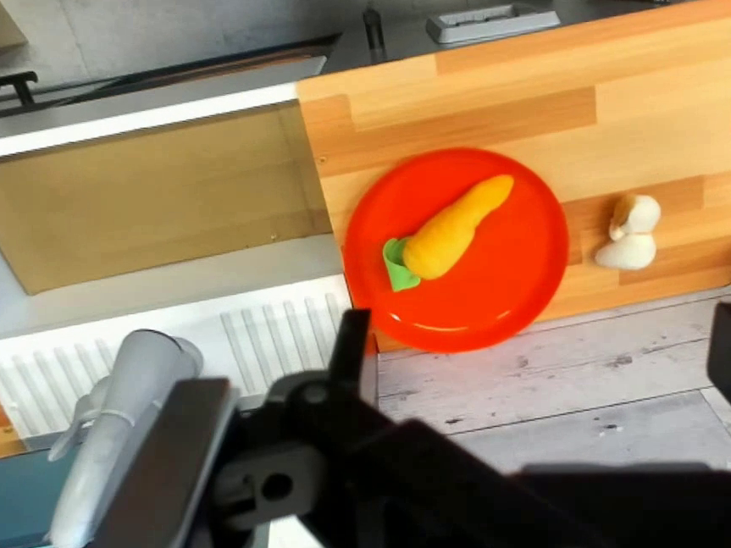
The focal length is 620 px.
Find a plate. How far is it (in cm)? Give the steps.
Location: (506, 285)
Endpoints: (343, 266), (568, 234)
Apparent size = √((568 - 343)² + (266 - 234)²) = 227 px
Physical size ≈ 19.5 cm
Depth = focal length · physical size / apparent size = 620 · 19.5 / 227 = 53.3 cm
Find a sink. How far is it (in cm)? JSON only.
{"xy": [194, 282], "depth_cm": 58.8}
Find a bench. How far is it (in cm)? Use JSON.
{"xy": [678, 124], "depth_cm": 51.8}
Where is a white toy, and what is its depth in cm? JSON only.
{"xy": [631, 250], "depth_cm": 54.1}
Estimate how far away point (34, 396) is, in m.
0.58
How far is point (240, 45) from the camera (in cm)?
100.7
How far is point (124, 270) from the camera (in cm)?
61.8
